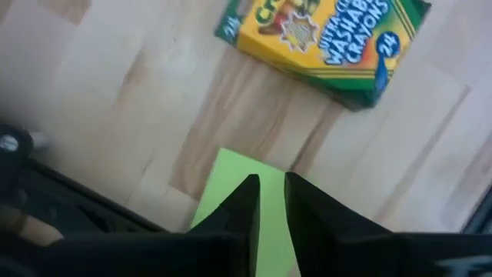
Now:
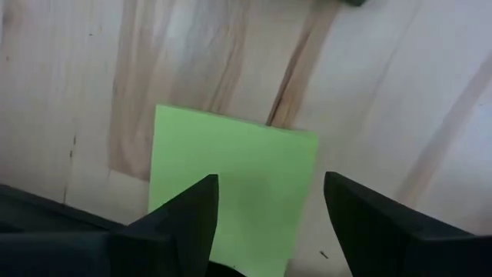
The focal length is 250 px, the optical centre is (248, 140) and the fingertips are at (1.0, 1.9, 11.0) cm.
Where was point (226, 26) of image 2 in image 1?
[274, 108]
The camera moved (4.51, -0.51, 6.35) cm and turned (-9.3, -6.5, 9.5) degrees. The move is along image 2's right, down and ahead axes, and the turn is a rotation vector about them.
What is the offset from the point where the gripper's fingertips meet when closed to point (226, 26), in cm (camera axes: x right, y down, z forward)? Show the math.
Match in image 1: (274, 108)
Lens distortion: small
Without the rotation = (274, 108) rotated by (9.3, 6.5, -9.5) degrees = (295, 58)
Disparity in x = 295 - 226 = 69 px
Pixels from centre = 295 - 248 = 47 px
Depth = (focal length * move right - pixels from centre * move ahead) / disparity = (250 * 4.51 - 47 * 6.35) / 69 = (1127.5 - 298.45) / 69 = 829.05 / 69 = 12.0 cm
Right of the camera = (x - centre x) * depth / focal length = (226 - 248) * 12.0 / 250 = -1.1 cm
Down from the camera = (y - centre y) * depth / focal length = (26 - 140) * 12.0 / 250 = -5.5 cm
From the fingertips = (right, down, depth) - fingertips = (-1.1, -5.5, 12.0) - (1.0, 1.9, 11.0) = (-2.1, -7.4, 1.0) cm
Would the fingertips close on that exact spot? no
